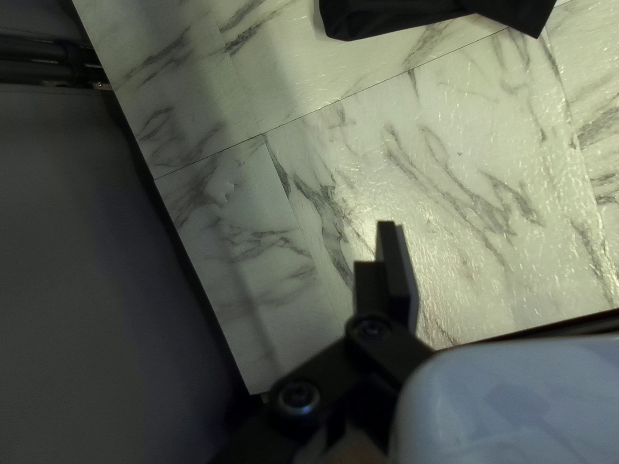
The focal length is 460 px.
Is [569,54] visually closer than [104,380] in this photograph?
Yes

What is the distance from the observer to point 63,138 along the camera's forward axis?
524 millimetres

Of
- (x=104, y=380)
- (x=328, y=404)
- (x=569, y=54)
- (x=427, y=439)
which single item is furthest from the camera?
(x=104, y=380)

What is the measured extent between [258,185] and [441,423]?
49.9 centimetres

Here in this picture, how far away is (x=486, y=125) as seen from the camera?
0.462 metres

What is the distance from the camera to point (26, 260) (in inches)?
17.29

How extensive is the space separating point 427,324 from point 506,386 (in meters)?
0.483

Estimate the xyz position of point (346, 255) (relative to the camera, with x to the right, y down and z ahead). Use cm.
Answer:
(4.3, 2.7, 54.0)

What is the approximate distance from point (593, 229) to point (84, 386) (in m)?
0.521

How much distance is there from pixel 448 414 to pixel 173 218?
561mm

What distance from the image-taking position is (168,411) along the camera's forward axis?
0.523 m

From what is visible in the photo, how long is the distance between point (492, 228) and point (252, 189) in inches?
10.77

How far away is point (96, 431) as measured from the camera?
44.3 centimetres

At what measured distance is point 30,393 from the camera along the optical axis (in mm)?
403

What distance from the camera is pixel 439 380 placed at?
7.1 centimetres

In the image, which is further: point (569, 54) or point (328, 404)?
point (569, 54)

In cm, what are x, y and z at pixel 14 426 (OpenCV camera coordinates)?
(-23.7, 15.7, 38.4)

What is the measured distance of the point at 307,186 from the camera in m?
0.533

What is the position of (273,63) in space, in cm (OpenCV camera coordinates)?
(-3.9, -18.2, 51.1)

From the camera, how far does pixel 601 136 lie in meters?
0.434

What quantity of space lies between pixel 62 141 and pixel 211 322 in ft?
0.905

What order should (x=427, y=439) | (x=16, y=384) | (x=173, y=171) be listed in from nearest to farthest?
(x=427, y=439)
(x=16, y=384)
(x=173, y=171)

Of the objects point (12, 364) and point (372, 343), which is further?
point (12, 364)
